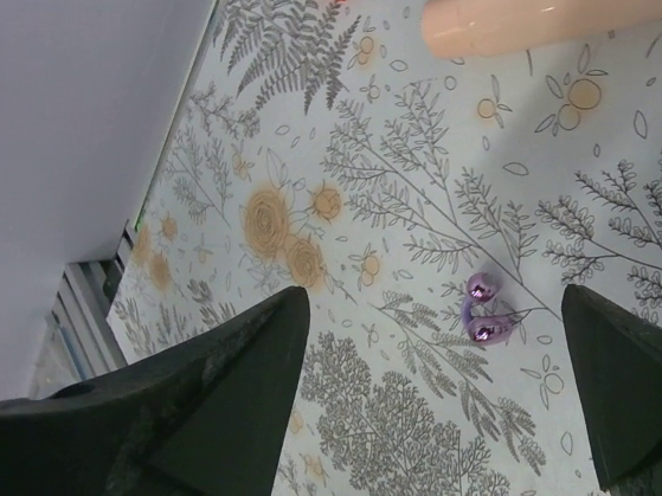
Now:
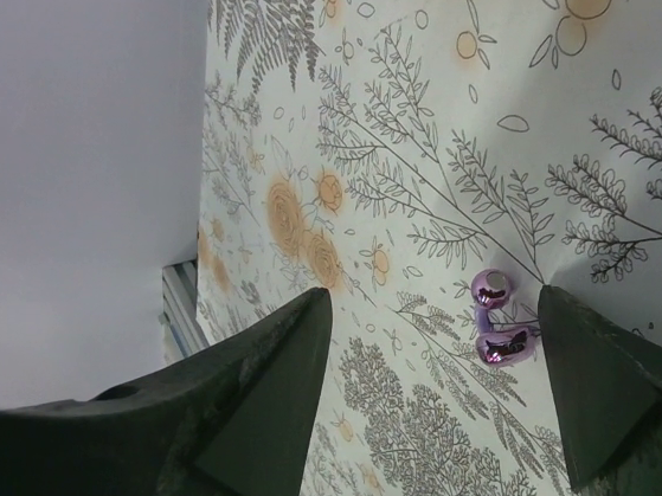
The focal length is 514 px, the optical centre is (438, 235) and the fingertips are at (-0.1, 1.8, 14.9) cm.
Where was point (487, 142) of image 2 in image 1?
[491, 179]
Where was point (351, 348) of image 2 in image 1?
[319, 342]
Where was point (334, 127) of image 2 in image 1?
[345, 150]
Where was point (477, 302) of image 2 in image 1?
[467, 298]
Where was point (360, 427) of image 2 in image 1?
[313, 418]
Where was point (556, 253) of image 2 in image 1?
[535, 263]
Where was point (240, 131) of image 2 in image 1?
[229, 140]
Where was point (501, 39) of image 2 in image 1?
[515, 110]
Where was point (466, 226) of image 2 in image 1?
[462, 240]
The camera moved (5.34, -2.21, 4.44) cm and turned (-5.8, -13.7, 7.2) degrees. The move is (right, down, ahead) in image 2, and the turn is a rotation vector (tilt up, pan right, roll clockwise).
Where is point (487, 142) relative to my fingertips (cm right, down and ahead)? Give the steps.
In image 1: (491, 179)
Lens distortion: small
Without the rotation = (491, 179) rotated by (5.8, 13.7, -7.2) degrees = (611, 106)
Disparity in x = 611 - 487 = 124 px
Pixels from centre = 611 - 438 = 173 px
Depth = (focal length · move right - pixels from centre · move ahead) / disparity = (514 · 5.34 - 173 · 4.44) / 124 = (2744.76 - 768.12) / 124 = 1976.64 / 124 = 15.9 cm
Right of the camera = (x - centre x) · depth / focal length = (487 - 438) · 15.9 / 514 = 1.5 cm
Down from the camera = (y - centre y) · depth / focal length = (142 - 235) · 15.9 / 514 = -2.9 cm
From the fingertips = (right, down, depth) - fingertips = (1.5, -2.9, 15.9) - (-0.1, 1.8, 14.9) = (1.6, -4.7, 1.0) cm
If I closed now, would that point be between the fingertips? no
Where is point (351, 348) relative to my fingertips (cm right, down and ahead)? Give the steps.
In image 1: (319, 342)
Lens distortion: small
Without the rotation = (319, 342) rotated by (5.8, 13.7, -7.2) degrees = (455, 293)
Disparity in x = 455 - 351 = 104 px
Pixels from centre = 455 - 438 = 17 px
Depth = (focal length · move right - pixels from centre · move ahead) / disparity = (514 · 5.34 - 17 · 4.44) / 104 = (2744.76 - 75.48) / 104 = 2669.28 / 104 = 25.7 cm
Right of the camera = (x - centre x) · depth / focal length = (351 - 438) · 25.7 / 514 = -4.4 cm
Down from the camera = (y - centre y) · depth / focal length = (348 - 235) · 25.7 / 514 = 5.6 cm
From the fingertips = (right, down, depth) - fingertips = (-4.4, 5.6, 25.7) - (-0.1, 1.8, 14.9) = (-4.3, 3.8, 10.8) cm
If I closed now, would that point be between the fingertips? no
